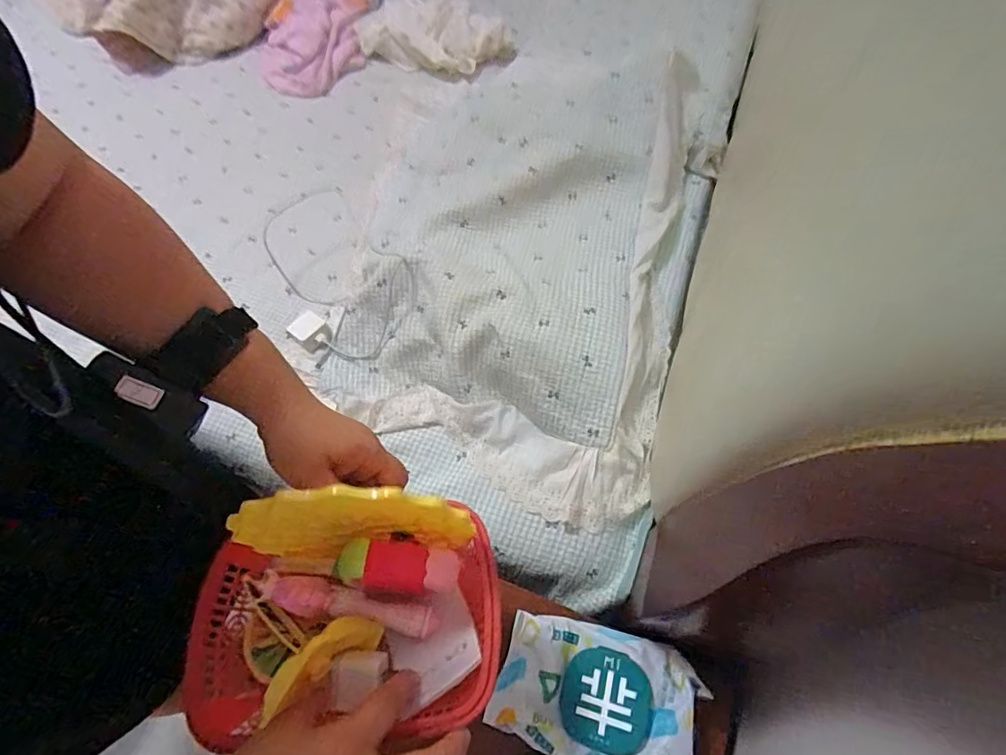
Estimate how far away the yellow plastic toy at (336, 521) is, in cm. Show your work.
Edges: (228, 531), (468, 512)
Actual size: about 16.7 cm
Size in pixels = sqrt((468 - 228)^2 + (531 - 512)^2) = 241 px
Focal length: about 500 px
Depth = focal length * actual size / size in pixels = 500 * 16.7 / 241 = 34.6 cm
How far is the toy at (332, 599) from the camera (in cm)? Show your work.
Edges: (254, 587), (437, 619)
Actual size: about 13.7 cm
Size in pixels = sqrt((437 - 254)^2 + (619 - 587)^2) = 186 px
Depth = focal length * actual size / size in pixels = 500 * 13.7 / 186 = 36.8 cm
